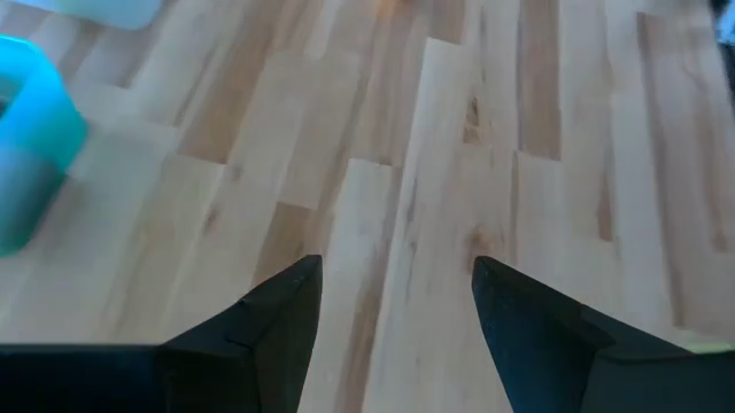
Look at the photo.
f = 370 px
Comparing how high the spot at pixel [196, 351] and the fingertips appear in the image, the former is lower.
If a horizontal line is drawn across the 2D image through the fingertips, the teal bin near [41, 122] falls above it.
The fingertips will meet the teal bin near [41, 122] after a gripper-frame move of 208 mm to the left, 29 mm up and 129 mm forward.
